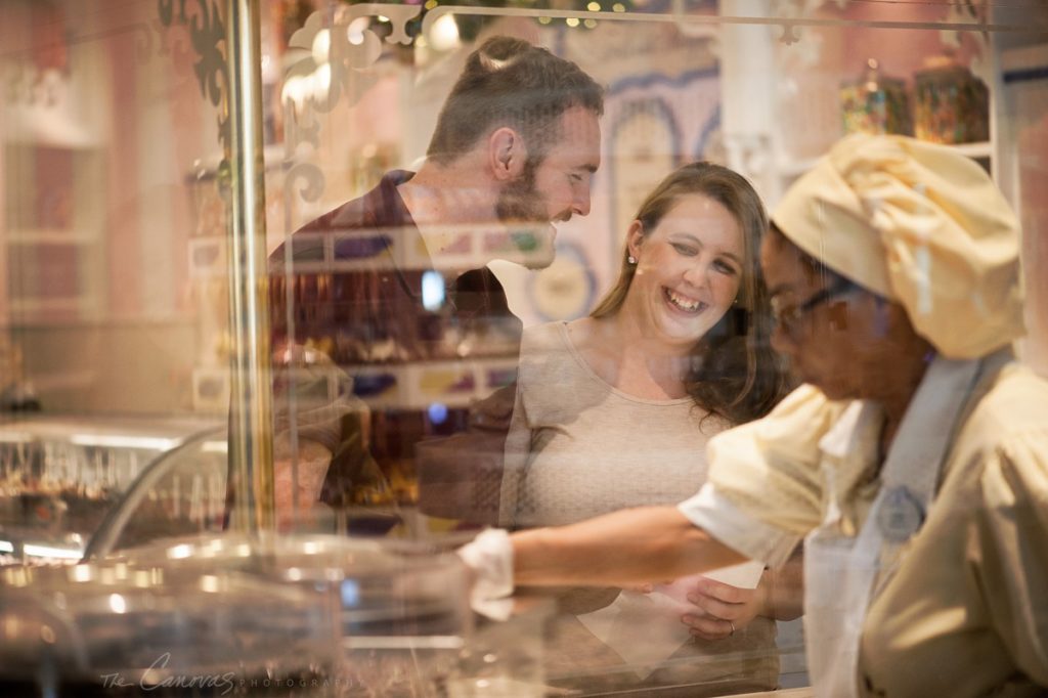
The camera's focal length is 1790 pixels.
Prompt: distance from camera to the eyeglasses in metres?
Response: 2.2

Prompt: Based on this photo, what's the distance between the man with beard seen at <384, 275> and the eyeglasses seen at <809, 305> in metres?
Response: 0.5

